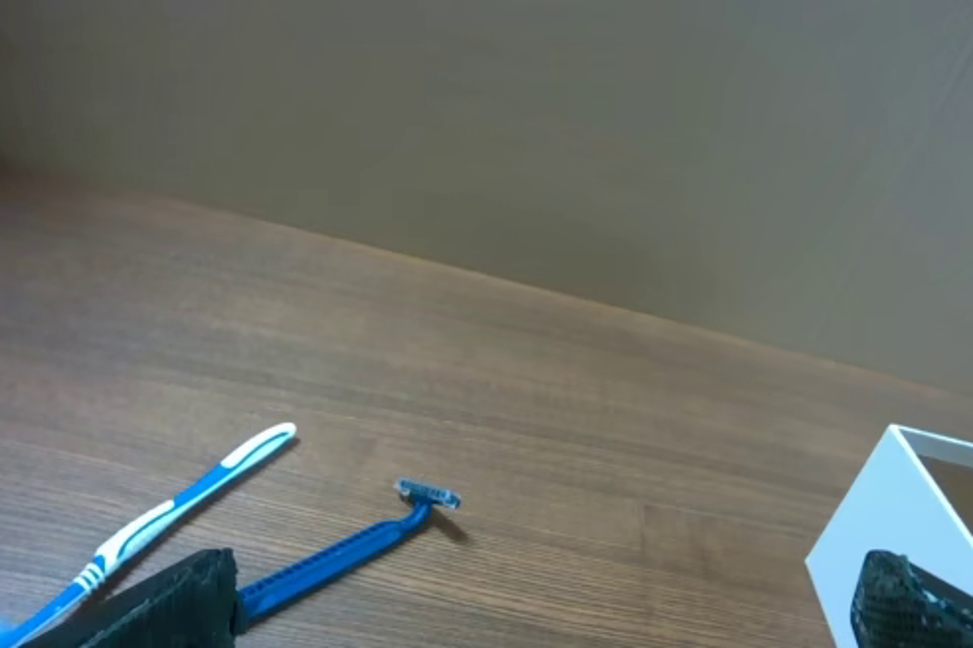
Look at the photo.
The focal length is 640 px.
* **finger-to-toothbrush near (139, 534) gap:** 25.7cm
